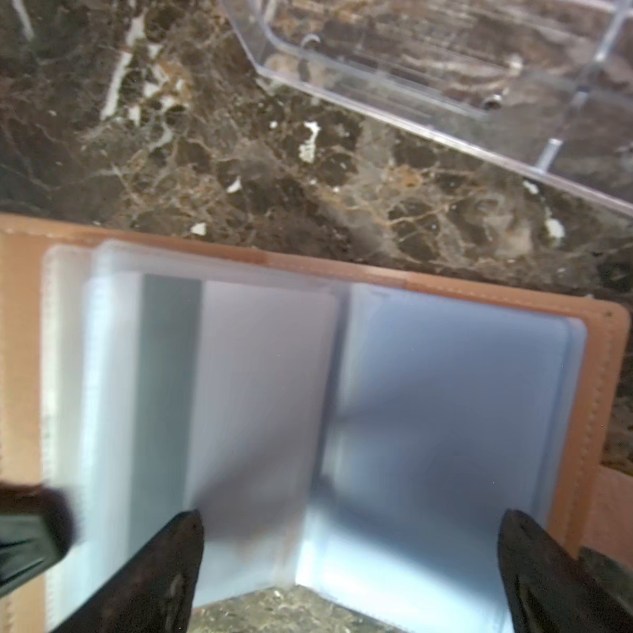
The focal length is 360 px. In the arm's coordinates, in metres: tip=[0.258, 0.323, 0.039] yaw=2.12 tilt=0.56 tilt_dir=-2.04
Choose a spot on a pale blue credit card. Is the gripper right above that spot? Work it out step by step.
Pale blue credit card: pixel (459, 372)
Where the gripper would land: (362, 499)
Offset right in the image ~ 0.029 m
Offset up in the image ~ 0.038 m
Image right, in the arm's axes = (cos(yaw), sin(yaw)) = (cos(2.12), sin(2.12)) = (-0.522, 0.853)
Image up, in the arm's axes = (-sin(yaw), cos(yaw)) = (-0.853, -0.522)
Move = offset right * image right + offset up * image up = 0.029 * (-0.522, 0.853) + 0.038 * (-0.853, -0.522) = (-0.048, 0.005) m
Goal = tip + move = (0.258, 0.323) + (-0.048, 0.005) = (0.210, 0.328) m
Length of the move = sqrt((-0.048)**2 + 0.005**2) = 0.048 m
Lined up (within 0.02 m)? 0.048 >= 0.02, so no
